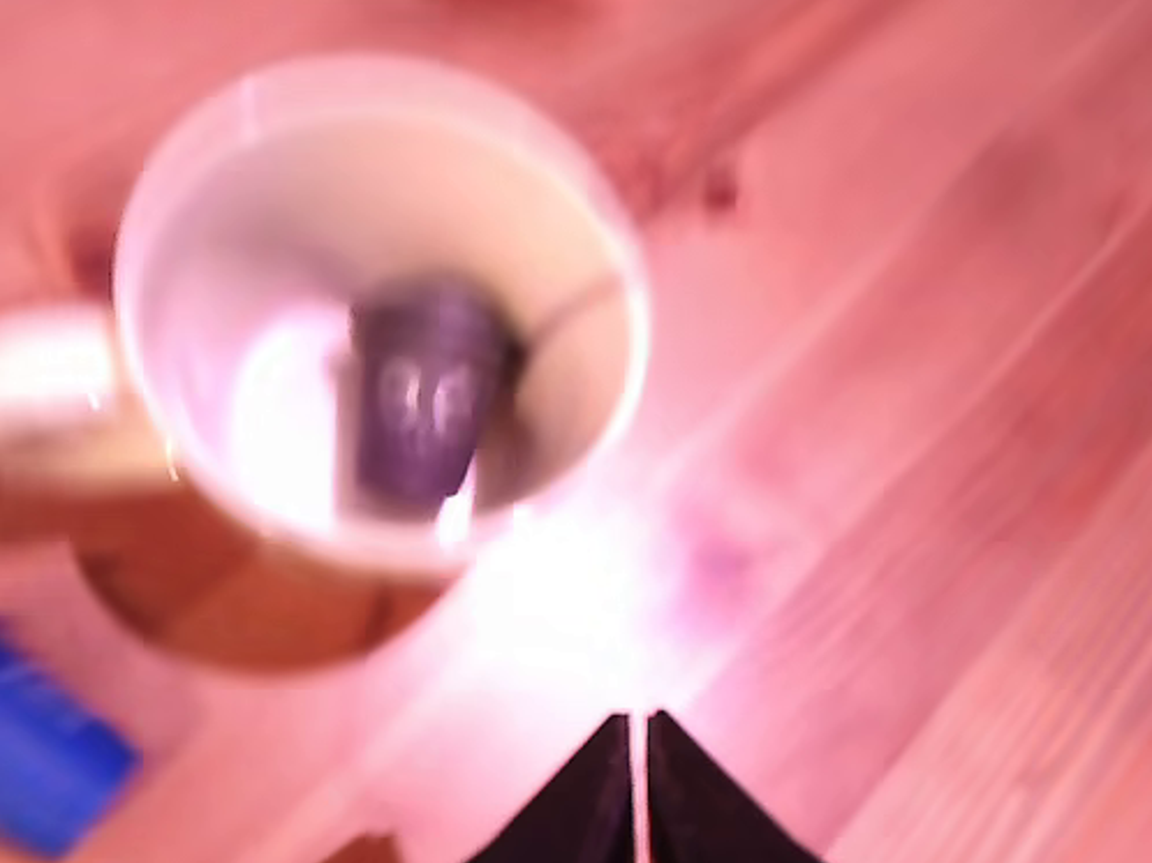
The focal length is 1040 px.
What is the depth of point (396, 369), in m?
0.209
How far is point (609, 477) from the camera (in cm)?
25.3
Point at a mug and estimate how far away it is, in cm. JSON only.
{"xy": [327, 179], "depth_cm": 19.0}
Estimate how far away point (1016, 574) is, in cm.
27.6
